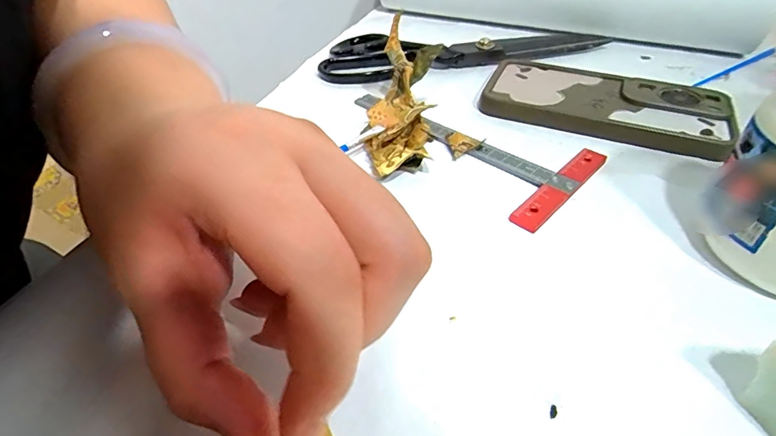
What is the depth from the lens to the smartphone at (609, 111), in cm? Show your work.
Edge pixels: (487, 82), (740, 130)
True span across the line of sight ≈ 18.2 cm
Span in the image = √((740 − 487)² + (130 − 82)²) = 258 px
Focal length ≈ 460 px
Distance from the camera = focal length × true span / span in the image = 460 × 18.2 / 258 = 32.4 cm
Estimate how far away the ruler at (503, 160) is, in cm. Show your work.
Edge pixels: (355, 104), (602, 165)
True span across the line of sight ≈ 16.5 cm
Span in the image = √((602 − 355)² + (165 − 104)²) = 254 px
Distance from the camera = focal length × true span / span in the image = 460 × 16.5 / 254 = 29.9 cm
